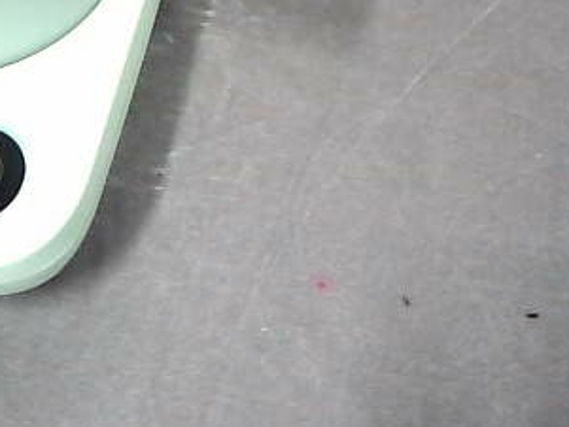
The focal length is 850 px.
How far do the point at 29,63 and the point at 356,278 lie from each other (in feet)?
0.56

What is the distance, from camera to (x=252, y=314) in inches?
14.36

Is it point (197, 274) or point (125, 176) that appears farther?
point (125, 176)

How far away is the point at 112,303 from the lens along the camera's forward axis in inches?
14.42

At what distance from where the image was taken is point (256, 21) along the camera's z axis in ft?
1.51

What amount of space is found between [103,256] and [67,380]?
0.06m

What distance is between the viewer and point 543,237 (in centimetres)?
38.8

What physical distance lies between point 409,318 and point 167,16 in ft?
0.70

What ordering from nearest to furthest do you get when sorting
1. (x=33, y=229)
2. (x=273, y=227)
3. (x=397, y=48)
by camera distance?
(x=33, y=229) < (x=273, y=227) < (x=397, y=48)

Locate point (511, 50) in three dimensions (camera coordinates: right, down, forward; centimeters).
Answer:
(11.5, -8.3, 45.1)

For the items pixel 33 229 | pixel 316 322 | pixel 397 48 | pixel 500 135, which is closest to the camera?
pixel 33 229

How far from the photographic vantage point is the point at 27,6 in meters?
0.35

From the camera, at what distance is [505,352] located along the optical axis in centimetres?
35.7

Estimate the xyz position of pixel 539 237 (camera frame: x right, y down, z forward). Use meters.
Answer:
(0.113, 0.011, 0.389)

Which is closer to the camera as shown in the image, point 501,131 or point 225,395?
point 225,395

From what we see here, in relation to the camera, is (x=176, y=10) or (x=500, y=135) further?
(x=176, y=10)

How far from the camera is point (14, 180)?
333 mm

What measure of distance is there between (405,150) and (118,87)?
140 millimetres

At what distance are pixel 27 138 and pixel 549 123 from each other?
246 millimetres

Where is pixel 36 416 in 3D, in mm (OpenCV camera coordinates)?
(-101, 83, 337)

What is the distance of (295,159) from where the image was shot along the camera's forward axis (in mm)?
411

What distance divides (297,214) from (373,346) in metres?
0.07

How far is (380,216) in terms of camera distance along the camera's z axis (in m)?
0.39
